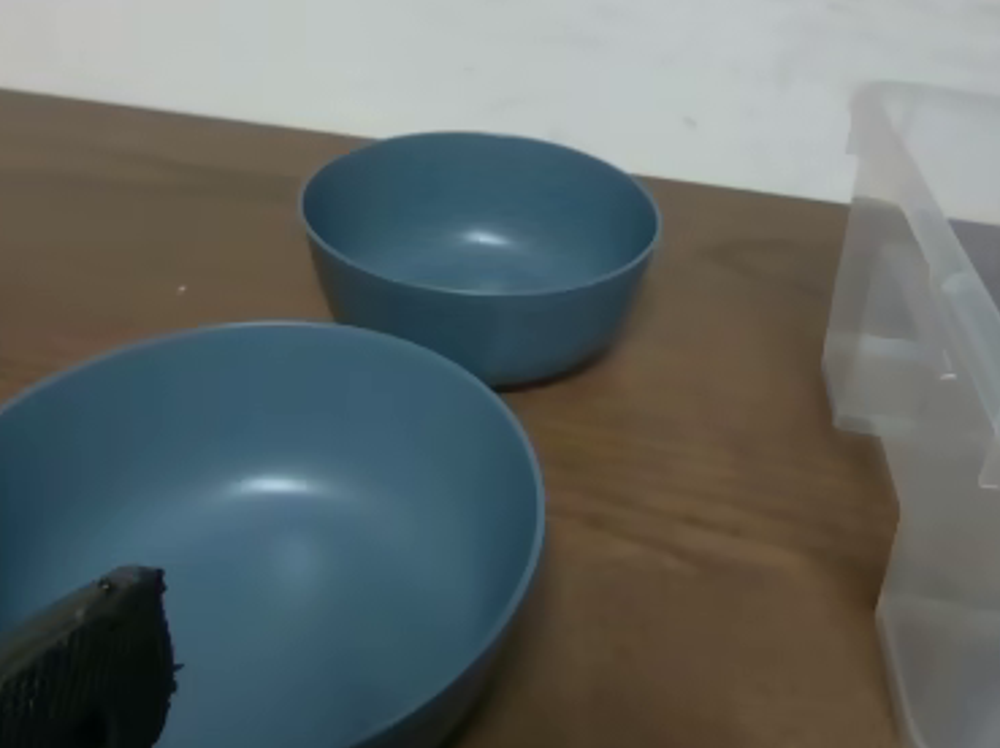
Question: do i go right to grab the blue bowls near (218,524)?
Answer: No.

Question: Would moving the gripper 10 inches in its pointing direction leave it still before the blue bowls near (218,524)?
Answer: No.

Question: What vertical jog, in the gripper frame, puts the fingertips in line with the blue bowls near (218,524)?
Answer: 5.0 inches down.

